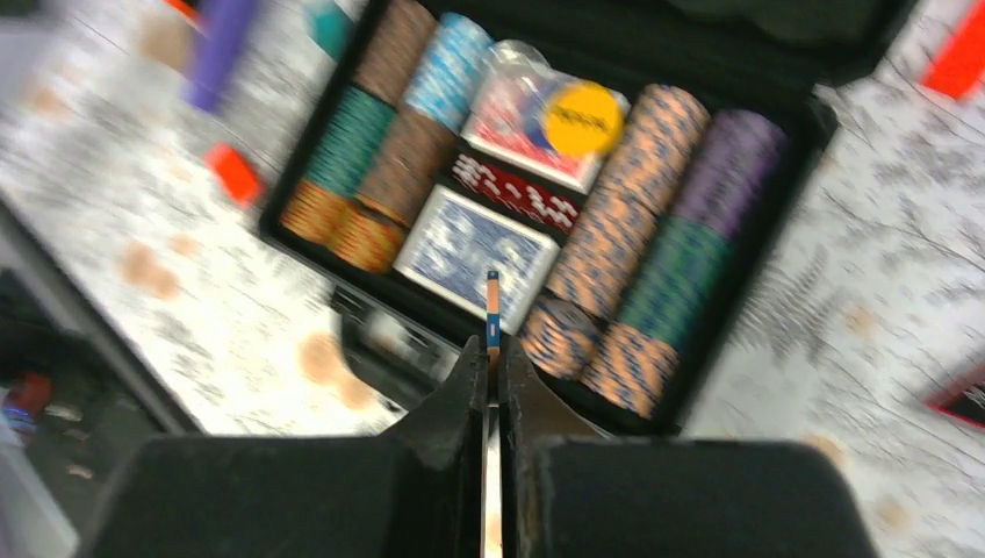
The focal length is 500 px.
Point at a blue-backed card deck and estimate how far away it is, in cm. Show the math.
Location: (466, 241)
Edges: (453, 302), (499, 215)
Size in the image = √((499 − 453)² + (302 − 215)²) = 98 px
True size ≈ 6.4 cm
Depth = focal length × true size / size in the image = 500 × 6.4 / 98 = 32.7 cm
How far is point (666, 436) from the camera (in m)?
0.27
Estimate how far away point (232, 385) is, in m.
0.41
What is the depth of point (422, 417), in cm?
8.5
